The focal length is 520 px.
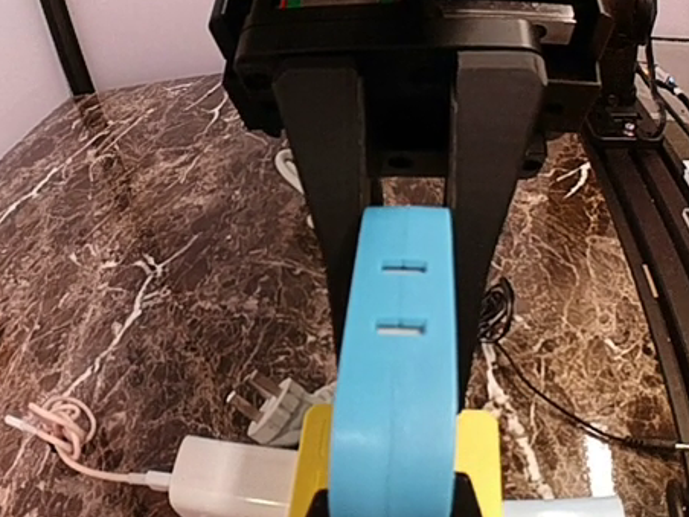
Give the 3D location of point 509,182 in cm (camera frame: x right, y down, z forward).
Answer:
(3.4, -1.5, 10.2)

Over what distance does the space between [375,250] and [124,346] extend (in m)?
0.280

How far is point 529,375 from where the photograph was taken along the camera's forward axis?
0.262m

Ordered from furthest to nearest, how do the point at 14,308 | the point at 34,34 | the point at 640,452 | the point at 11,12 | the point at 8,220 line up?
the point at 34,34, the point at 11,12, the point at 8,220, the point at 14,308, the point at 640,452

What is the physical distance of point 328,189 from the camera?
0.355ft

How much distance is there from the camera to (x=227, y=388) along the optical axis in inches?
11.20

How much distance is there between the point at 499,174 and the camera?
0.336 ft

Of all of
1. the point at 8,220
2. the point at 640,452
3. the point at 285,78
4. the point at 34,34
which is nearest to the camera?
the point at 285,78

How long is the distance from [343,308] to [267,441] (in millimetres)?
150

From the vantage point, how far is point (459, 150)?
103mm

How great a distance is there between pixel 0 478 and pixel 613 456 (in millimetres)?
335

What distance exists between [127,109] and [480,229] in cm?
65.4

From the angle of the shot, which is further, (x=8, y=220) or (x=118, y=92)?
(x=118, y=92)

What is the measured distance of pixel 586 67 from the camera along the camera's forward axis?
4.77 inches

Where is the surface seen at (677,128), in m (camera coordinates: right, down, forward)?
(0.320, -0.121, 0.422)

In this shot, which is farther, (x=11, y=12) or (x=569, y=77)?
(x=11, y=12)

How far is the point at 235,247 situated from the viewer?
38.0 centimetres

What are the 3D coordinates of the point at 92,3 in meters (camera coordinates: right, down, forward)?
(-0.411, -0.407, 0.710)

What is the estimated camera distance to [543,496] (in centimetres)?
21.0

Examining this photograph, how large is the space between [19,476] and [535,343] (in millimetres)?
308

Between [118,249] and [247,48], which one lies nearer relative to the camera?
[247,48]

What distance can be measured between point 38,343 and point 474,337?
1.096ft

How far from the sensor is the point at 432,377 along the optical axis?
69 millimetres
